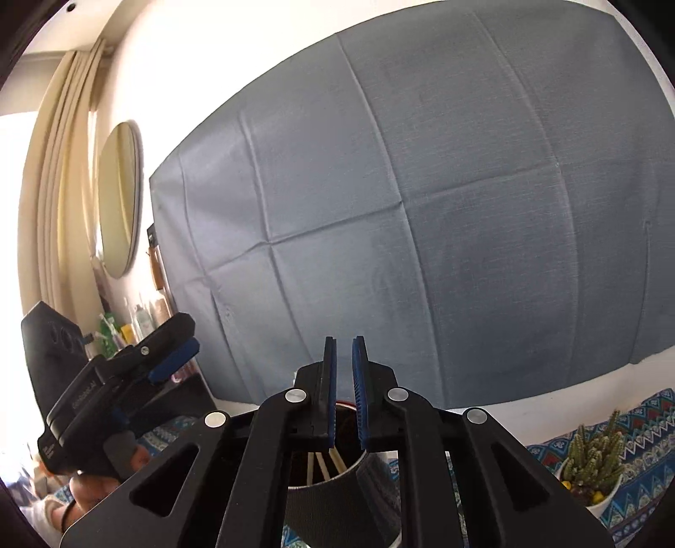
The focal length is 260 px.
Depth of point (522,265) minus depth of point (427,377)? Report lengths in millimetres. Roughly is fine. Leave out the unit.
-83

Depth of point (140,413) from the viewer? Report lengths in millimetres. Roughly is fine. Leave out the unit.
419

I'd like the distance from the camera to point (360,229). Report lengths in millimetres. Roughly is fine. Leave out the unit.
326

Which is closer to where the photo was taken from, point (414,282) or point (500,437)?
point (500,437)

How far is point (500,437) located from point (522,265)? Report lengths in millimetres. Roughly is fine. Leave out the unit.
269

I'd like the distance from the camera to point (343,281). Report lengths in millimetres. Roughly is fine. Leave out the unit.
352

